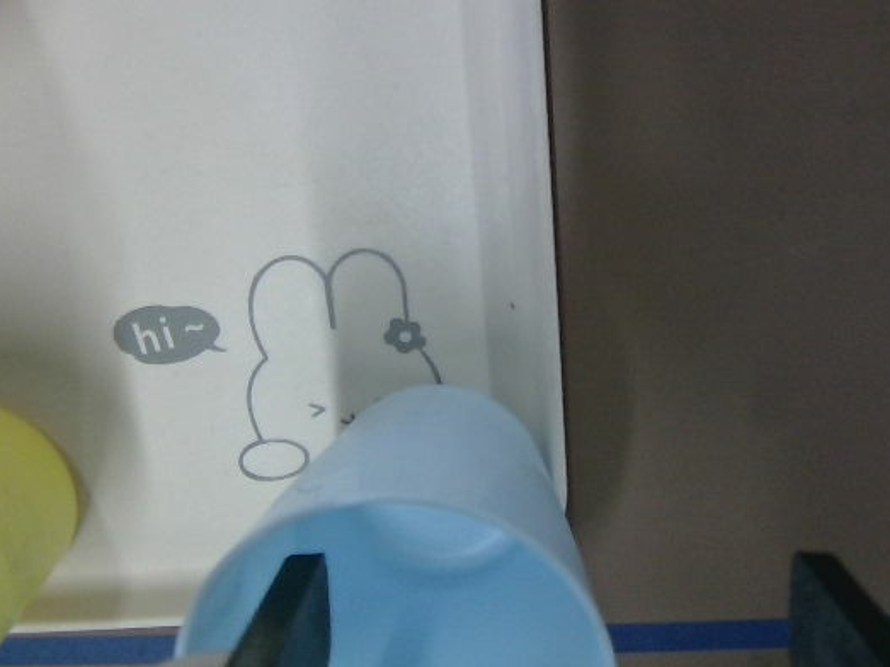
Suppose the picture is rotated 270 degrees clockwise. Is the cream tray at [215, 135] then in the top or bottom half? bottom
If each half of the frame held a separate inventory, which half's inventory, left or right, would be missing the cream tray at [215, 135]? right
